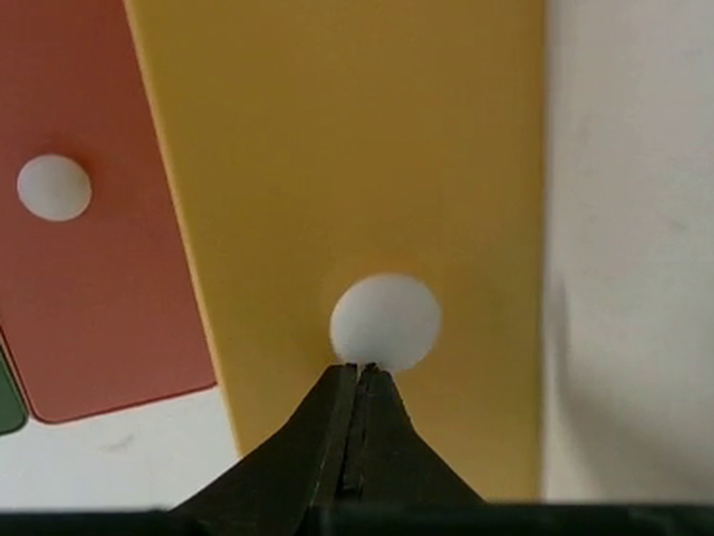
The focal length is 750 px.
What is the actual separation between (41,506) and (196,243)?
579 mm

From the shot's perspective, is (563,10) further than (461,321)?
No

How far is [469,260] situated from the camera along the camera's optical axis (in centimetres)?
14.3

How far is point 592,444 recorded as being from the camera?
0.468ft

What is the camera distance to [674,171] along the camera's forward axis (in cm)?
9.9

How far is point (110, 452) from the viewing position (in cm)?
61.8

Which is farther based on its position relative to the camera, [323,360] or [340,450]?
[323,360]

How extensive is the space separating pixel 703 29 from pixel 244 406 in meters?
0.104

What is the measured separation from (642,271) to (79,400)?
0.753 feet

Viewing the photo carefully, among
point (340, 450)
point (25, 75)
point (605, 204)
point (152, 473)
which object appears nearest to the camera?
point (340, 450)

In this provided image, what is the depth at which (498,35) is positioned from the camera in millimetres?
124

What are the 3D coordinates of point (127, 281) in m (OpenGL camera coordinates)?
(-0.079, -0.005, -0.262)

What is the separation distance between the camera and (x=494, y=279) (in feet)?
0.477

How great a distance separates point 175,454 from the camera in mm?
629

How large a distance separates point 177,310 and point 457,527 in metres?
0.248

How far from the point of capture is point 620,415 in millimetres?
128

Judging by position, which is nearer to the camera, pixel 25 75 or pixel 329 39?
pixel 329 39

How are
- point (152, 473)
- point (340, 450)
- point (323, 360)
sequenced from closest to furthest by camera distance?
point (340, 450), point (323, 360), point (152, 473)

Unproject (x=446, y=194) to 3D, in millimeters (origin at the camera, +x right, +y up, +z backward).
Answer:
(16, 13, -136)

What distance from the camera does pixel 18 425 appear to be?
281mm

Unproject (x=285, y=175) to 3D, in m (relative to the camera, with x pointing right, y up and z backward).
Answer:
(-0.012, 0.016, -0.130)

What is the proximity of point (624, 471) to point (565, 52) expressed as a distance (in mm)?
73

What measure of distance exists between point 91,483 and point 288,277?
558 mm
